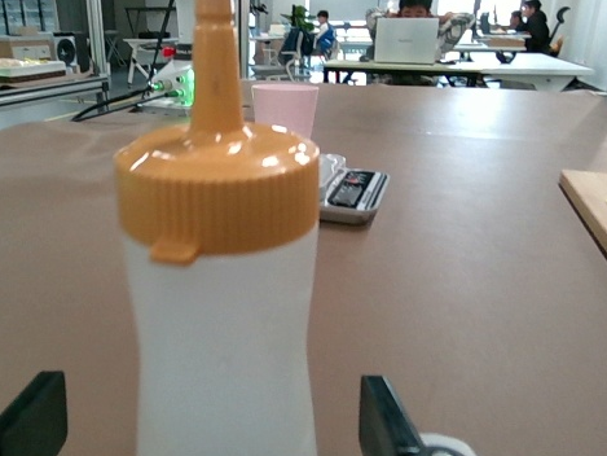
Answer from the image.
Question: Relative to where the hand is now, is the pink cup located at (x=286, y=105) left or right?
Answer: Right

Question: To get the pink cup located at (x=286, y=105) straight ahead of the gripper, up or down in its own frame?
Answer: Up

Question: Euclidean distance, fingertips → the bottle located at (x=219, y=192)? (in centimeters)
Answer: ~8.0 cm

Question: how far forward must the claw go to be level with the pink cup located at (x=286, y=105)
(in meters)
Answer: ~0.395 m

